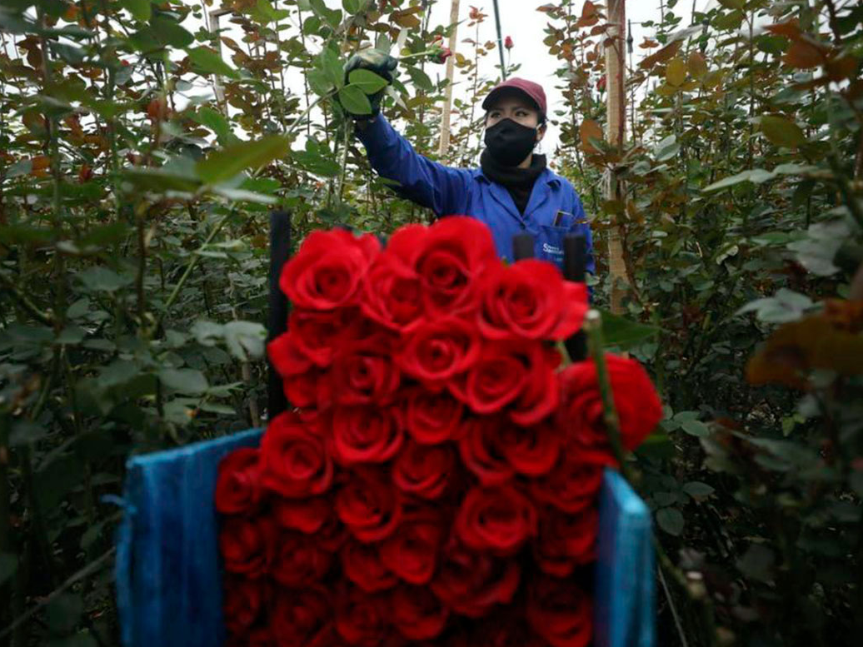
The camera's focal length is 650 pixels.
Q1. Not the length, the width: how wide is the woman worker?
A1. Side to side, the width of the woman worker is about 0.38 meters.

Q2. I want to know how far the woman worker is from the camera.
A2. The distance from the camera to the woman worker is 1.67 meters.

